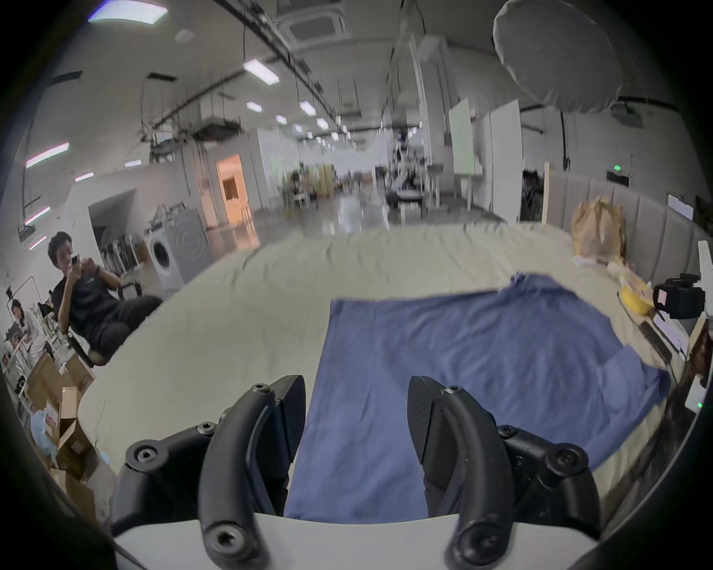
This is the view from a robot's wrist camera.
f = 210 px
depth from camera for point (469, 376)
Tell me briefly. Seen from the camera, point (469, 376) lies at a depth of 27.7 cm.
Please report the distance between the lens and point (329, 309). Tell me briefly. Point (329, 309) is at a depth of 47.9 cm.
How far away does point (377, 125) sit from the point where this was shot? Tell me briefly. Point (377, 125) sits 567.8 cm from the camera.
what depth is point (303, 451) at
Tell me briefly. The distance from the camera to point (303, 451) is 20.9 cm.
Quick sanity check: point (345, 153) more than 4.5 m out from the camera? yes
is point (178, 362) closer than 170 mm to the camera no
